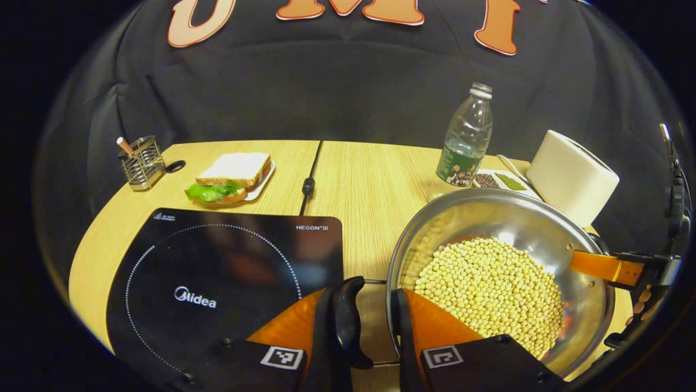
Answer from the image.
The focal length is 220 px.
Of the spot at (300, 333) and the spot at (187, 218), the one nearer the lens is the spot at (300, 333).
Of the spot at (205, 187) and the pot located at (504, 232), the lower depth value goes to the pot located at (504, 232).
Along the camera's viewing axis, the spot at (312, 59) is forty-three centimetres out.
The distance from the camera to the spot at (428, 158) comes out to fifty centimetres.
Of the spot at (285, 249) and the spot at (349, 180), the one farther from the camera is the spot at (349, 180).
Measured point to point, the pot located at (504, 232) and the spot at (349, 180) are twenty-eight centimetres apart.
